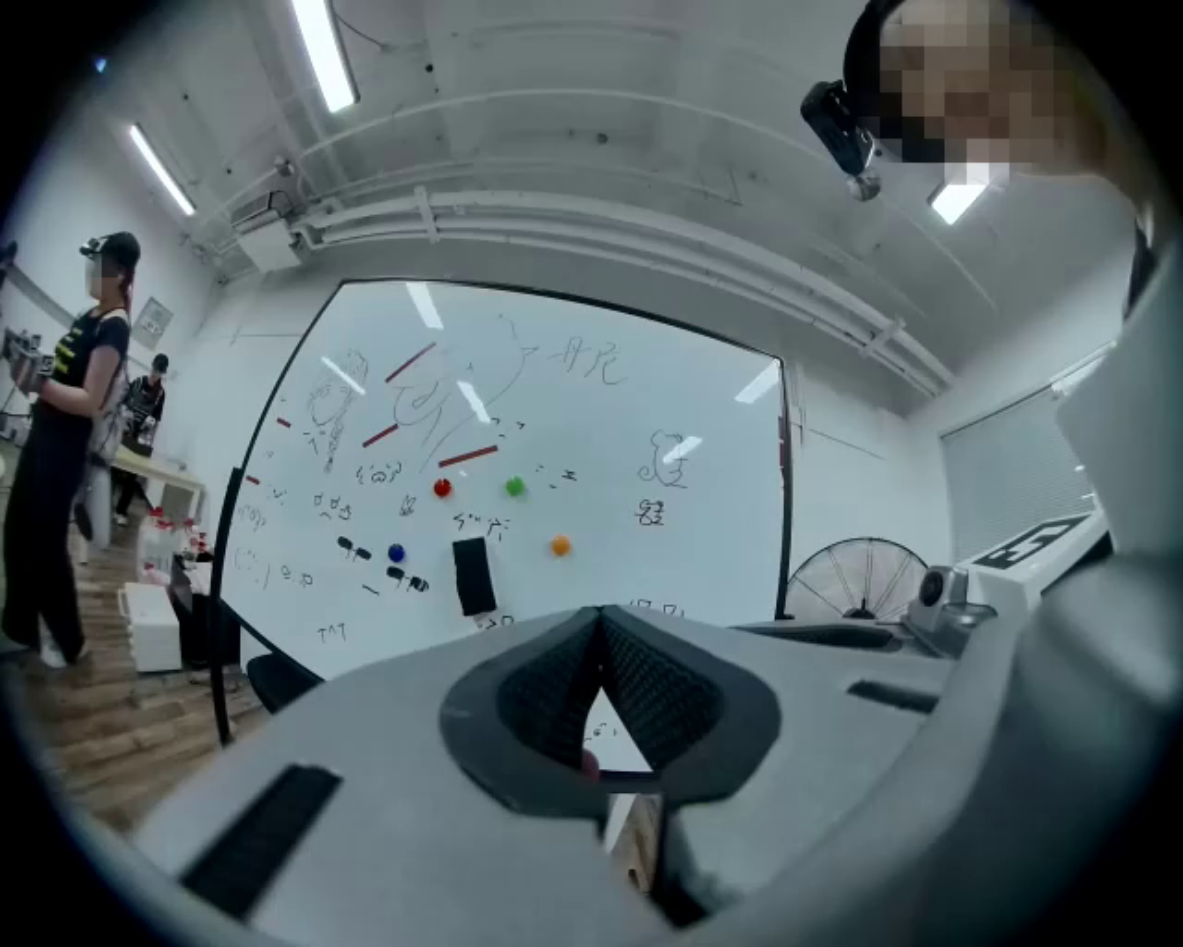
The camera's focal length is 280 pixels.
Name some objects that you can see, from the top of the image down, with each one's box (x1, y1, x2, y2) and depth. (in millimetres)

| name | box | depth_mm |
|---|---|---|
| whiteboard | [222, 279, 787, 679] | 446 |
| black whiteboard eraser | [453, 538, 497, 616] | 380 |

